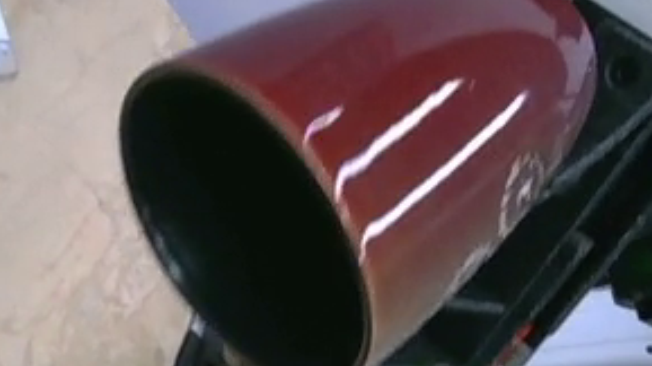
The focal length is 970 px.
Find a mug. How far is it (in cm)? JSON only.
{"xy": [346, 143], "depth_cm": 14.9}
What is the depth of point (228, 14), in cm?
83.3
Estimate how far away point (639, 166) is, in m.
0.248
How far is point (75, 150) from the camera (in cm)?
65.8
